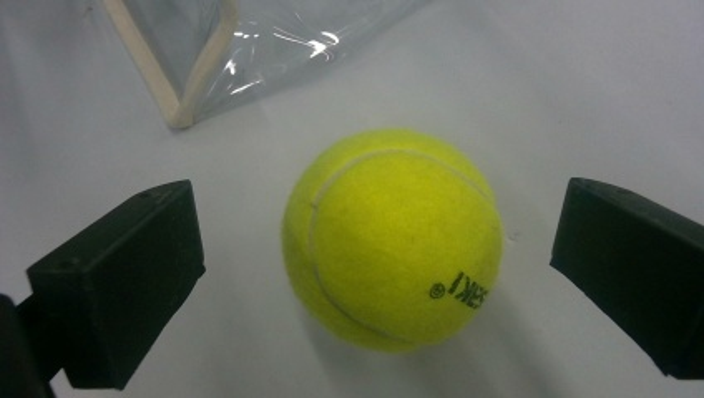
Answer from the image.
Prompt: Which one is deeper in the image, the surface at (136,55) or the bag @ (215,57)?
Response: The surface at (136,55).

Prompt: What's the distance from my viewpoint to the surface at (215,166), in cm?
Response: Roughly 16.9 centimetres.

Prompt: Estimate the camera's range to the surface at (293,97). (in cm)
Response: 17.7 centimetres from the camera.

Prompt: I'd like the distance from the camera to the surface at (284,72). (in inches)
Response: About 7.2 inches from the camera.

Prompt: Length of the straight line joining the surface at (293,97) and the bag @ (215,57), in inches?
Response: Estimated: 1.5 inches.

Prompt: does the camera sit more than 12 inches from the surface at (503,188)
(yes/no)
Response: No

